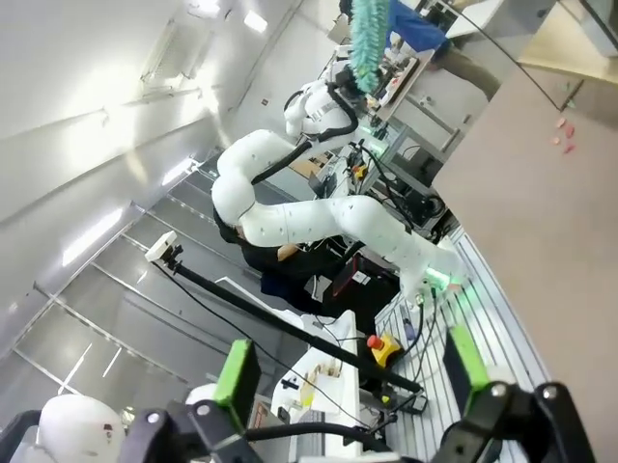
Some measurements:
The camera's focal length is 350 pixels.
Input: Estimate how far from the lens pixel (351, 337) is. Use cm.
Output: Roughly 96.7 centimeters.
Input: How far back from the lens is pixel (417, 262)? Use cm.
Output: I'd estimate 92.1 centimeters.
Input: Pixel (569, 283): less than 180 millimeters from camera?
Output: No
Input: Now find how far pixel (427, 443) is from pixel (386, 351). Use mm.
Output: roughly 316 millimeters
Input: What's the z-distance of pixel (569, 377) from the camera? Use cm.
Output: Looks like 33.5 centimeters.
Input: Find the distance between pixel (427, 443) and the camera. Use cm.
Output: Depth: 60.2 centimeters.
